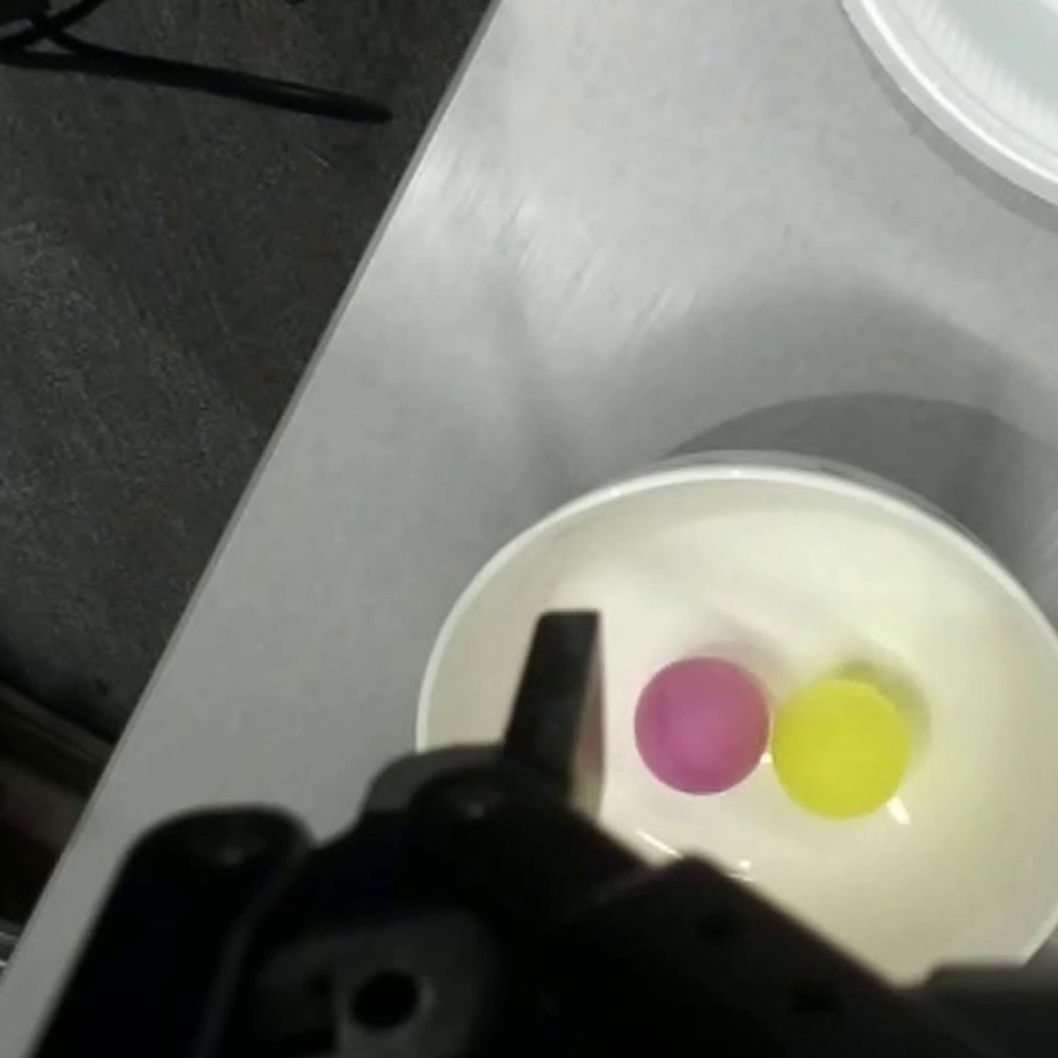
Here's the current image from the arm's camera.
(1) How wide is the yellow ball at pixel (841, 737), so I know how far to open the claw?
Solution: 4.0cm
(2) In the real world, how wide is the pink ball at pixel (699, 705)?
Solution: 3.9cm
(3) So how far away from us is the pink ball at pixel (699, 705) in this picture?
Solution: 40.0cm
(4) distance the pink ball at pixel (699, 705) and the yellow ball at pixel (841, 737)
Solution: 4.2cm
